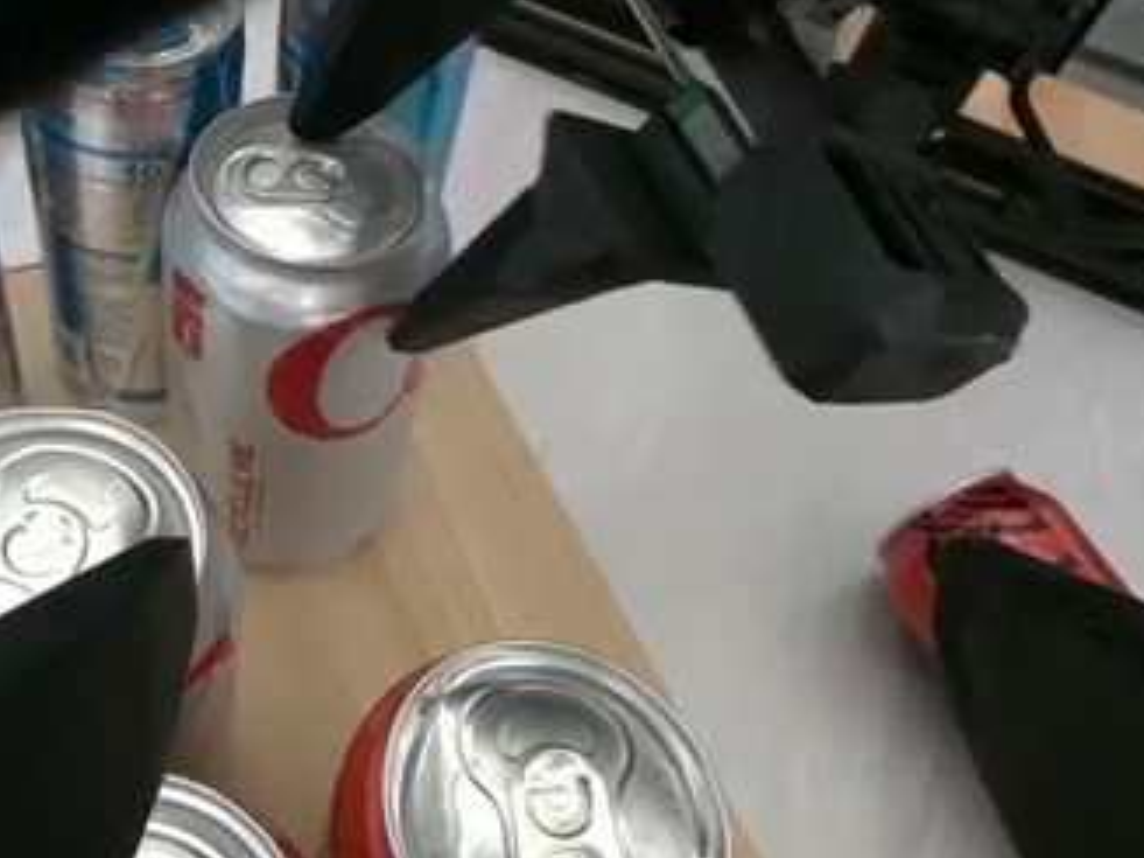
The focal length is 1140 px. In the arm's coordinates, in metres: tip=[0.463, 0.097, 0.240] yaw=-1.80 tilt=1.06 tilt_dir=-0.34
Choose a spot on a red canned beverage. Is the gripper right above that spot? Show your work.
Red canned beverage: at (530, 817)
Going straight down, the gripper lands at: (422, 839)
Error right in the picture ~ 0.015 m
Error up in the picture ~ 0.005 m
Picture right, in the arm's axes = (cos(yaw), sin(yaw)) = (cos(-1.80), sin(-1.80)) = (-0.227, -0.974)
Picture up, in the arm's axes = (-sin(yaw), cos(yaw)) = (0.974, -0.227)
Move = error right * picture right + error up * picture up = 0.015 * (-0.227, -0.974) + 0.005 * (0.974, -0.227) = (0.001, -0.016) m
Goal = tip + move = (0.463, 0.097) + (0.001, -0.016) = (0.464, 0.081) m
Length of the move = sqrt(0.001**2 + (-0.016)**2) = 0.016 m
Lined up (within 0.02 m)? 0.016 < 0.02, so yes
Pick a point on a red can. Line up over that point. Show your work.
Red can: at (995, 509)
Going straight down, the gripper lands at: (422, 839)
Error right in the picture ~ 0.197 m
Error up in the picture ~ 0.146 m
Picture right, in the arm's axes = (cos(yaw), sin(yaw)) = (cos(-1.80), sin(-1.80)) = (-0.227, -0.974)
Picture up, in the arm's axes = (-sin(yaw), cos(yaw)) = (0.974, -0.227)
Move = error right * picture right + error up * picture up = 0.197 * (-0.227, -0.974) + 0.146 * (0.974, -0.227) = (0.097, -0.225) m
Goal = tip + move = (0.463, 0.097) + (0.097, -0.225) = (0.560, -0.128) m
Length of the move = sqrt(0.097**2 + (-0.225)**2) = 0.245 m
Lined up already (within 0.02 m)? 0.245 >= 0.02, so no
